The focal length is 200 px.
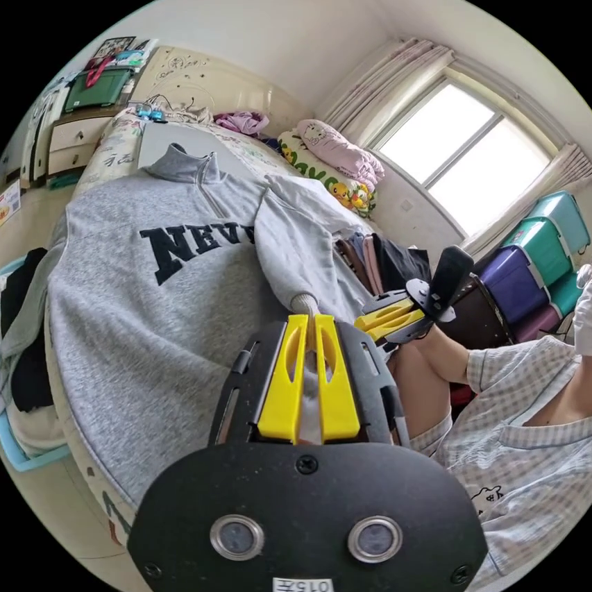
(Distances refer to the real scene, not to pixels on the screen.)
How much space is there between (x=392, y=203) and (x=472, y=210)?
3.235 feet

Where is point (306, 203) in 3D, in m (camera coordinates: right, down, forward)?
(0.040, -0.402, 0.798)

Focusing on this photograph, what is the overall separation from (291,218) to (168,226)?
42.9 centimetres

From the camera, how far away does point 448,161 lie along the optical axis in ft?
5.13

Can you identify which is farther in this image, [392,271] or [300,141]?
[300,141]

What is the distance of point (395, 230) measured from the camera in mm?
2078

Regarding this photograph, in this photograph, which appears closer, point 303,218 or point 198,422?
point 198,422

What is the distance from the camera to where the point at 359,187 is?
5.312 feet

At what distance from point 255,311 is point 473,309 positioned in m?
1.53

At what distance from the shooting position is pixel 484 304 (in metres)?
0.98

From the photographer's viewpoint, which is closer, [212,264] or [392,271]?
[212,264]

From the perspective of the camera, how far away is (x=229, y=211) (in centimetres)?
51.9

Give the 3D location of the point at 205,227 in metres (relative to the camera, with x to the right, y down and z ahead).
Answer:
(-0.213, -0.162, 0.420)

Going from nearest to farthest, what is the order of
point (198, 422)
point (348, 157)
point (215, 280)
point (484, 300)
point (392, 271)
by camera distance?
1. point (198, 422)
2. point (215, 280)
3. point (392, 271)
4. point (484, 300)
5. point (348, 157)

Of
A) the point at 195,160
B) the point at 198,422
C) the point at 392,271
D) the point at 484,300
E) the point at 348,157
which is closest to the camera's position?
the point at 198,422

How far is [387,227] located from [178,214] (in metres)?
2.31

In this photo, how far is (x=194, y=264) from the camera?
0.34 meters

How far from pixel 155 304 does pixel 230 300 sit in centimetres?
12.7

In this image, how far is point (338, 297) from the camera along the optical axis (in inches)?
20.34

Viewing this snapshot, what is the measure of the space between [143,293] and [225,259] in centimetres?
17.9

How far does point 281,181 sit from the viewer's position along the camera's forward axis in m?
0.83

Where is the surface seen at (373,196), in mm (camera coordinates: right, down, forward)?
(866, -1165, 2004)

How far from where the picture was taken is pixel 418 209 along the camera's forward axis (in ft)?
6.06
